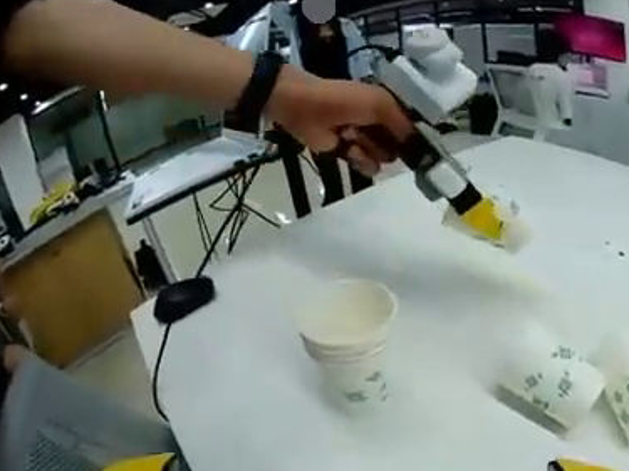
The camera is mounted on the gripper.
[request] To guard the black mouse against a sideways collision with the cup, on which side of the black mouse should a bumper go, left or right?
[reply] right
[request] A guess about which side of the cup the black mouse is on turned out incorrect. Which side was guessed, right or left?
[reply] right
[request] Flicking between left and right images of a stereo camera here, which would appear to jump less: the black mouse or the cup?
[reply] the black mouse
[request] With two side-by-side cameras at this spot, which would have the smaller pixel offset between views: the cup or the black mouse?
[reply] the black mouse
